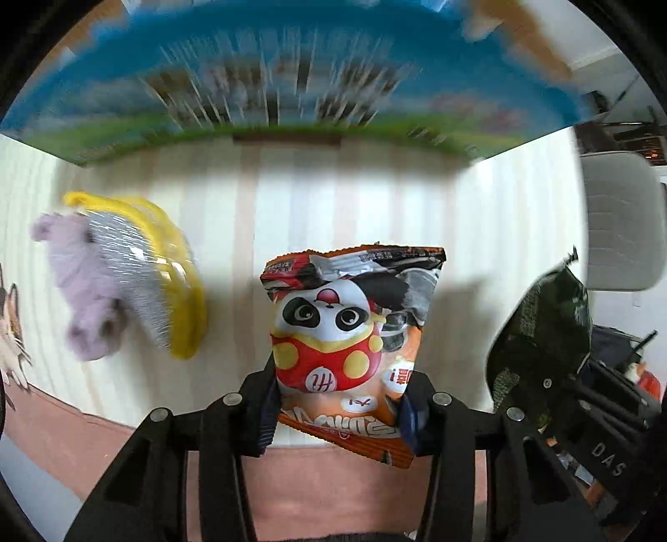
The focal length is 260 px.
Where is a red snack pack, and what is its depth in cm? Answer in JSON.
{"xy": [350, 311], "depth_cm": 7.9}
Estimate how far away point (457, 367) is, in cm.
16.6
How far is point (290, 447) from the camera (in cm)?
14.7
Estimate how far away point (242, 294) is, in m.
0.131
